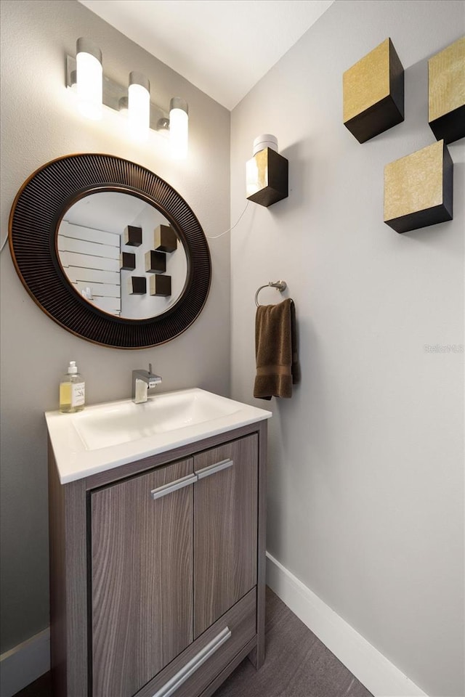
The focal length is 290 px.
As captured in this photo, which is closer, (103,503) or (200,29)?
(103,503)

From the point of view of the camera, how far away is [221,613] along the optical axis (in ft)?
3.16

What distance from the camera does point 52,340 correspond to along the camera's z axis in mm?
1078

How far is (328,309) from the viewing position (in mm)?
1147

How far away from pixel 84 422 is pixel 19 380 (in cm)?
27

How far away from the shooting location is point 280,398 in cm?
136

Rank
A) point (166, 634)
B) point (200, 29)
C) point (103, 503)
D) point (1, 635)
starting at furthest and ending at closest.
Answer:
1. point (200, 29)
2. point (1, 635)
3. point (166, 634)
4. point (103, 503)

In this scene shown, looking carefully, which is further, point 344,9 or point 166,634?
point 344,9

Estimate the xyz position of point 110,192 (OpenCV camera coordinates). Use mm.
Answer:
(-497, -636, 1180)

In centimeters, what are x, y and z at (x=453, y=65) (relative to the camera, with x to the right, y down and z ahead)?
(57, -73, 74)

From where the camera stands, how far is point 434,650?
87 centimetres

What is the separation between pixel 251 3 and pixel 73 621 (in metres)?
2.05

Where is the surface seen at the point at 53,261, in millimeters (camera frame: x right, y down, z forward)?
(-652, -316, 1052)

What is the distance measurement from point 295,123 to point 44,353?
4.58ft

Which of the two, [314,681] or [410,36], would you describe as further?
[314,681]

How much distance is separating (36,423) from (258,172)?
133cm

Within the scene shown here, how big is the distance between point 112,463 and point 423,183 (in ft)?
3.51

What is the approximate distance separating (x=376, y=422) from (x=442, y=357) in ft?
1.00

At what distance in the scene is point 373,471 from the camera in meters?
1.02

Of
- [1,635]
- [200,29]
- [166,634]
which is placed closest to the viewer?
[166,634]

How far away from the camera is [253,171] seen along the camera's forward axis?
1.26 metres

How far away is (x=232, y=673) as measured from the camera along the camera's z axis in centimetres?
108

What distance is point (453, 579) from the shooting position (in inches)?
32.5
